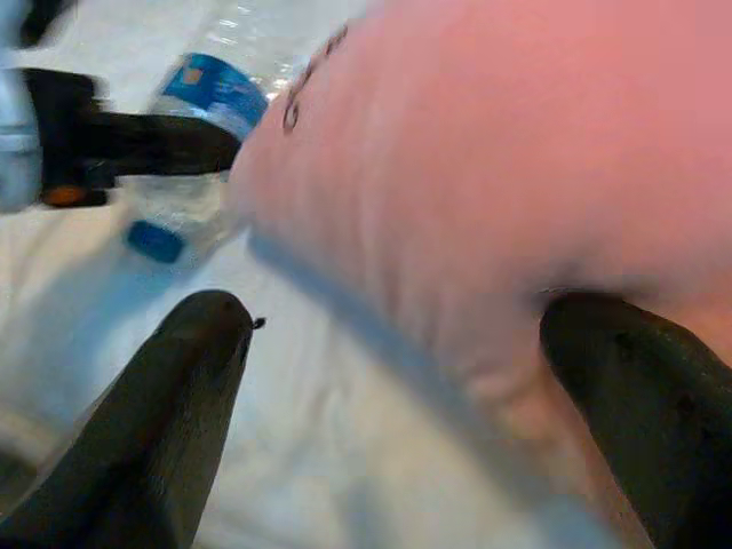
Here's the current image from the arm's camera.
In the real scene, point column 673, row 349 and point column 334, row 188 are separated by 3.8 in, point to point.
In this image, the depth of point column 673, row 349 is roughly 2.8 in.
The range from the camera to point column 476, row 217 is 3.8 in.
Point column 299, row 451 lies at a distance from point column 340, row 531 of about 1.5 in.
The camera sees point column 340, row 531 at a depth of 7.8 in.
